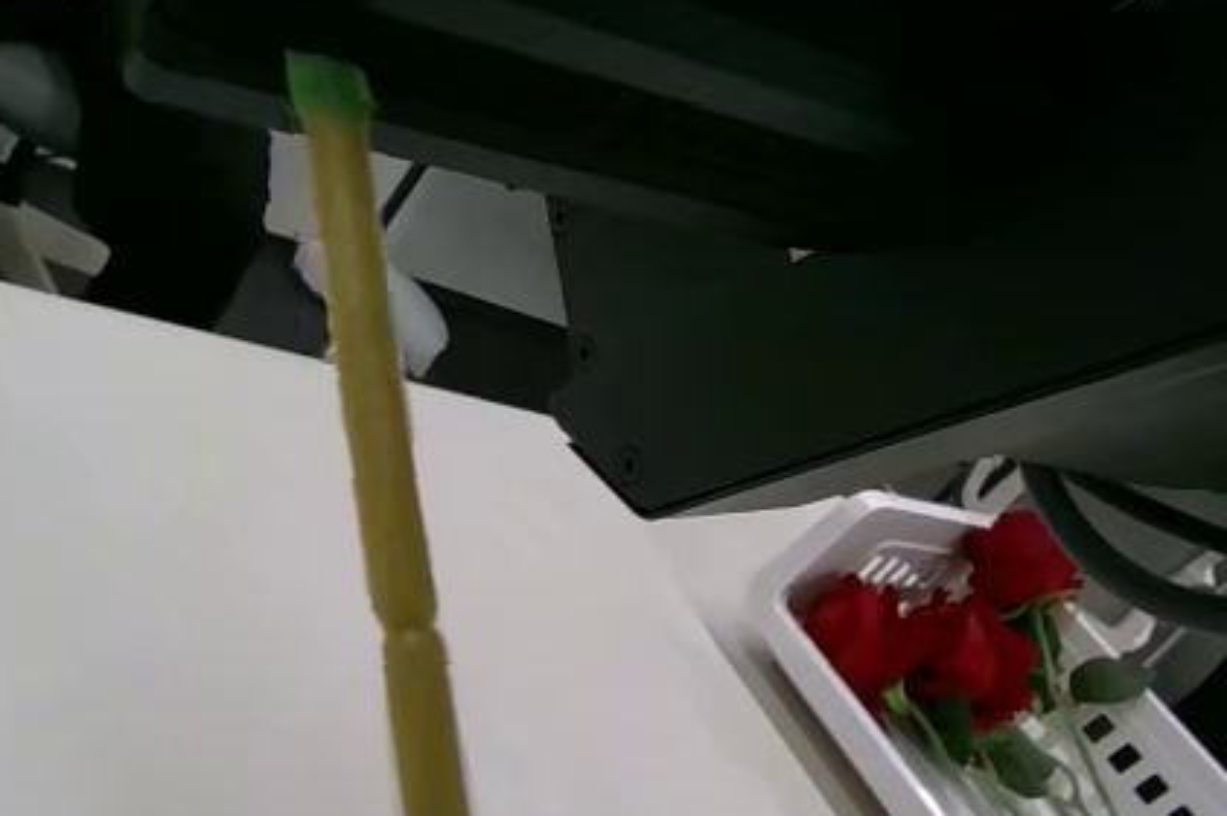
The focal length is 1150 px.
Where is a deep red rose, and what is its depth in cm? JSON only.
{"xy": [1021, 558], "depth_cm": 76.5}
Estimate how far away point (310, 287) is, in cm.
241.5
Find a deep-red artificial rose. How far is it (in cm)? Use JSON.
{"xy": [864, 636], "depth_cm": 67.2}
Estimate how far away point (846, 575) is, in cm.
71.7
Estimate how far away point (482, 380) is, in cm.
263.0
